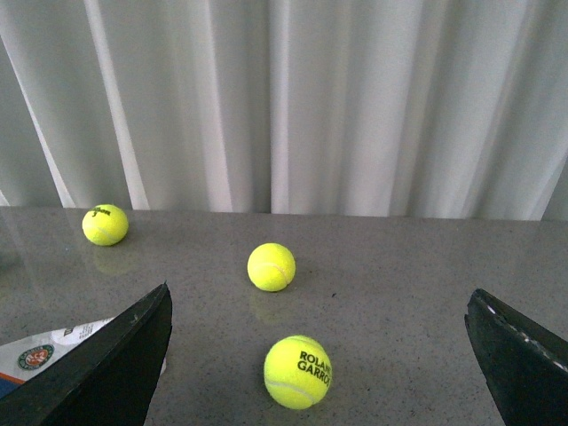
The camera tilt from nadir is 62 deg.
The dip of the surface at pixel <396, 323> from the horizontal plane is 0 deg.
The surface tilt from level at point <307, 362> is 26 deg.
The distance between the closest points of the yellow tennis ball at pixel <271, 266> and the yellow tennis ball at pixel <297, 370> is 12.2 cm.
